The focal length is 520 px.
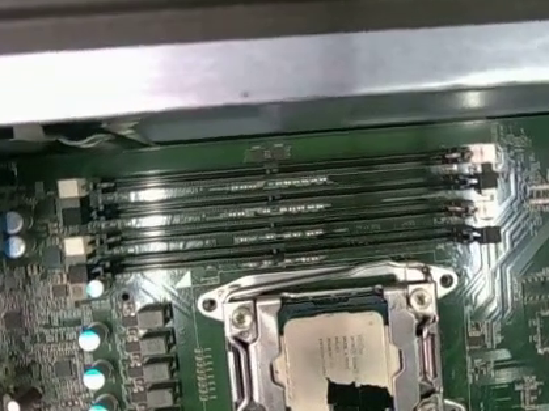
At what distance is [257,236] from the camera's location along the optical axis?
8.06 inches

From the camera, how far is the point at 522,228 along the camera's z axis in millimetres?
203

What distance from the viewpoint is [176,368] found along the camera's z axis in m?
0.210

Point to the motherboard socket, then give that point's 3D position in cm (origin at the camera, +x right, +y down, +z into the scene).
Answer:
(336,367), at (2.4, 6.3, 20.0)

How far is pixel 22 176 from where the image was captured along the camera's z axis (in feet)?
0.680

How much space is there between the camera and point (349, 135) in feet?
0.659

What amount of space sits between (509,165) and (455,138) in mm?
26

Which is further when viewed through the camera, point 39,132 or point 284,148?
point 284,148

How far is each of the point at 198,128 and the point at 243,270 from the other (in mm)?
57

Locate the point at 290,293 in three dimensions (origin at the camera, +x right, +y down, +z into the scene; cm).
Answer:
(0.6, 3.4, 20.2)

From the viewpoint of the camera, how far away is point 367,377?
0.200 metres

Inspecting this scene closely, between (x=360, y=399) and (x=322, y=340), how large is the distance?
5.8cm

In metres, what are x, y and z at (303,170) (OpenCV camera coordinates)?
(0.011, -0.013, 0.202)

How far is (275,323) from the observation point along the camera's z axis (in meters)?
0.201

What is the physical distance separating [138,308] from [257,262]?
0.050m

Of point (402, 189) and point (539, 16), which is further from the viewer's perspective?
point (402, 189)

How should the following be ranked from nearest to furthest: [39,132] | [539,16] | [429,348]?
[539,16]
[39,132]
[429,348]

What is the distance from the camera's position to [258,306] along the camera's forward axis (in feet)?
0.661
